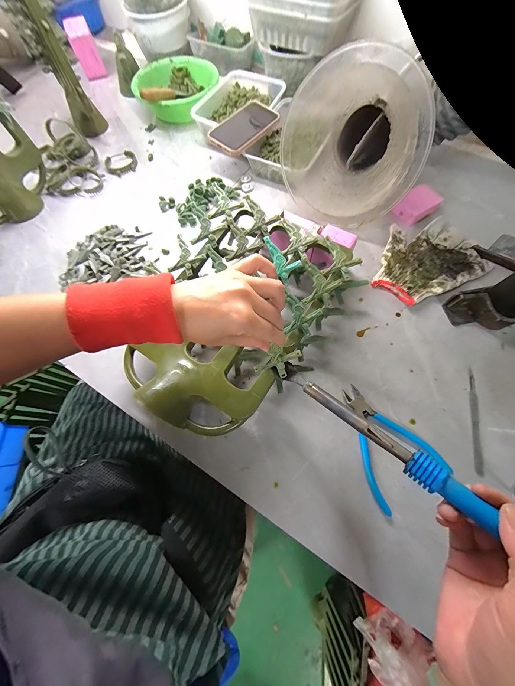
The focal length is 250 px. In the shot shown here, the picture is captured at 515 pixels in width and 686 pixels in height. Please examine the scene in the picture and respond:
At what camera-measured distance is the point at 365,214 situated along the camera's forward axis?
0.44m

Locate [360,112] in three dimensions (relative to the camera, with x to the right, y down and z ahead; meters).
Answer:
(0.189, -0.423, 0.467)

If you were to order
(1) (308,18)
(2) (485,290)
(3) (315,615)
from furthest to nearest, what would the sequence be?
(3) (315,615) > (1) (308,18) > (2) (485,290)

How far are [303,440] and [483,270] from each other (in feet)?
1.36

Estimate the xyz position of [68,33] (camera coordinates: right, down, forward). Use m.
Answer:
(-0.491, -0.807, 0.662)

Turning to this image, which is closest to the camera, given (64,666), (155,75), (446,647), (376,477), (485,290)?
(64,666)

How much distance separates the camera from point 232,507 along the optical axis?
0.42 metres

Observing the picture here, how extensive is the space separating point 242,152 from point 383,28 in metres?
0.44

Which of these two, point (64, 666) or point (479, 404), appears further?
point (479, 404)

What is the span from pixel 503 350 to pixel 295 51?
2.410 feet

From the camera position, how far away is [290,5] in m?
0.50

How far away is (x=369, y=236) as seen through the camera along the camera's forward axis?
49.9 cm

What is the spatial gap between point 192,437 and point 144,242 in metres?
0.38

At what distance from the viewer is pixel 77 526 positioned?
347 mm

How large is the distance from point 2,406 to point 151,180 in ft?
2.71

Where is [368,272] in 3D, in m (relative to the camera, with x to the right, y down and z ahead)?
(0.193, -0.123, 0.442)

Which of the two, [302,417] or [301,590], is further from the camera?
[301,590]

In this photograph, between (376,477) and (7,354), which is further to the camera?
(376,477)

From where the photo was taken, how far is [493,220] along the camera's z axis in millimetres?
479

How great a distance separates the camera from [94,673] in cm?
16.1

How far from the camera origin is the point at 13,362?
21.4cm

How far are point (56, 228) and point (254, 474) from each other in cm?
60.4

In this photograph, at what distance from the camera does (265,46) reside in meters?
0.58
